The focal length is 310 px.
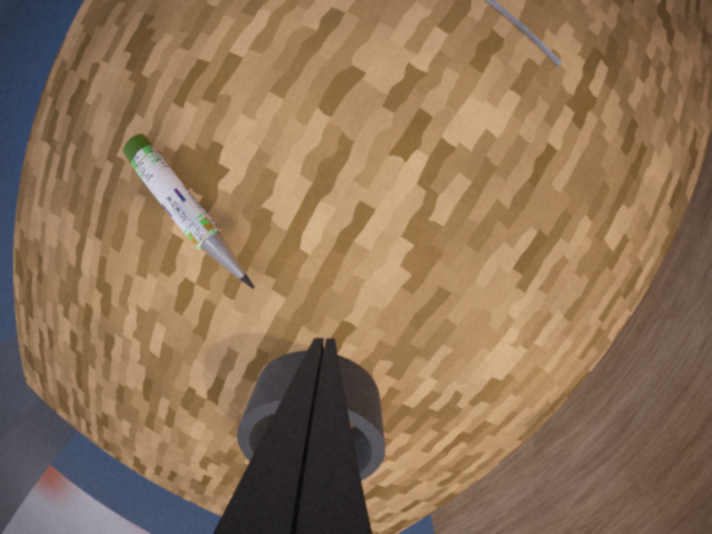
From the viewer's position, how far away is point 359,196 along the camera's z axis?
0.17 metres

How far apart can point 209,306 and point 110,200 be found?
4.10 inches

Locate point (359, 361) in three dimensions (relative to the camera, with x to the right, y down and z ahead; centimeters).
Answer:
(0.3, 6.2, 19.8)

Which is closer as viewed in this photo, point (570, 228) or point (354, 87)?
point (354, 87)

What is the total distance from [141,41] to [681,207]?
1.449 ft

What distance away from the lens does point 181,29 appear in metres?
0.13

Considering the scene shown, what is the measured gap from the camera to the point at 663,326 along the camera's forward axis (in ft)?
0.87

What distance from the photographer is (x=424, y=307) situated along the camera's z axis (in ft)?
0.61

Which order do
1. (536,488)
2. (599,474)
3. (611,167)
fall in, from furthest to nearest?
(536,488) → (599,474) → (611,167)

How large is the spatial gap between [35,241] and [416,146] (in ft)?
1.06

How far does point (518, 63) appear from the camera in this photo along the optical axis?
0.457 ft

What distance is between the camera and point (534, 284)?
18.2 centimetres

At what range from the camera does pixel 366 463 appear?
17.1cm

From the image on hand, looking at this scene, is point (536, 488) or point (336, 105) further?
point (536, 488)

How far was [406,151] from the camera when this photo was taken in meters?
0.16

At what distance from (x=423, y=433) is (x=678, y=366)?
345 mm

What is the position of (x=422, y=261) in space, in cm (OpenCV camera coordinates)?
(3.8, -0.3, 17.7)
